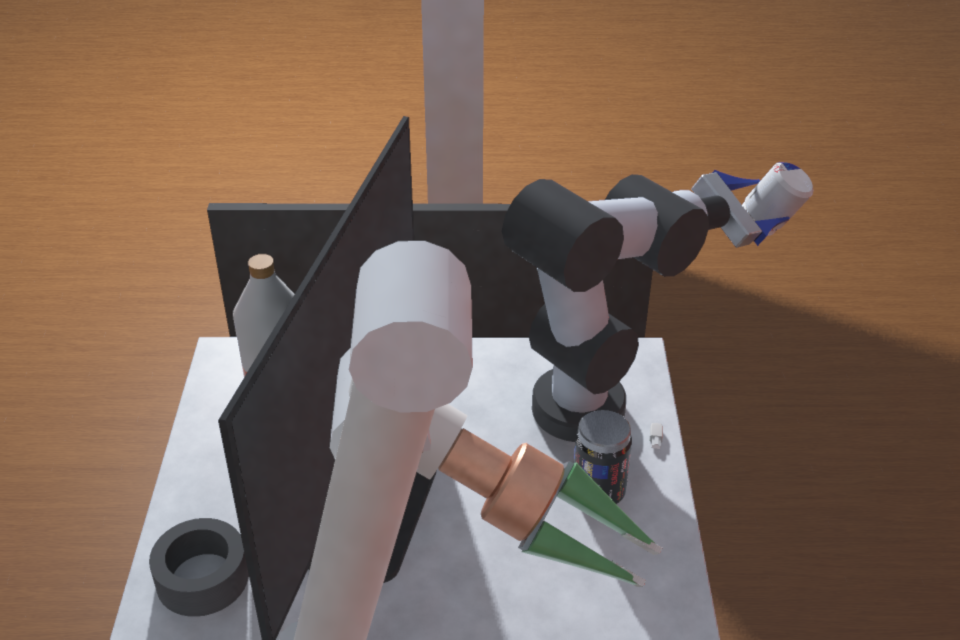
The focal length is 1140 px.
What's the camera depth reading for the plug at (656, 435) in m? Number only.
Answer:
1.59
the depth at the jar at (779, 194) in m? Number only.
Answer:
1.68
What distance separates pixel (206, 566) from the camera in m? Number only.
Answer:
1.43
